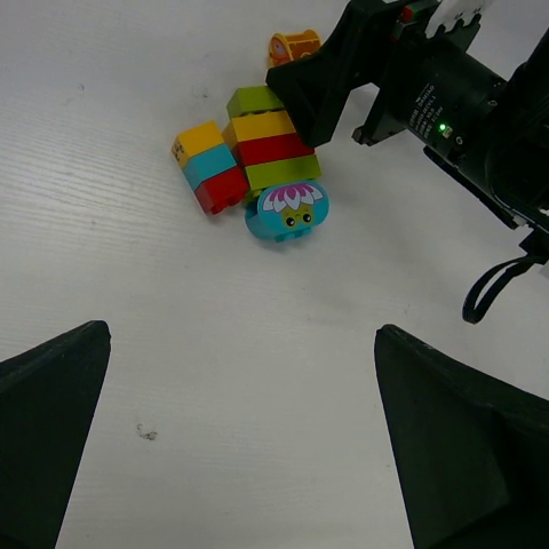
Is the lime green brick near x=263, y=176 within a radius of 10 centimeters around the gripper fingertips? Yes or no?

no

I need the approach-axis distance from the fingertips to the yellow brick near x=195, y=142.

20.7 centimeters

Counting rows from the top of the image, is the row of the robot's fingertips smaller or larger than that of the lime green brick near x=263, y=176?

larger

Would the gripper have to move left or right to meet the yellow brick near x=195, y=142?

left

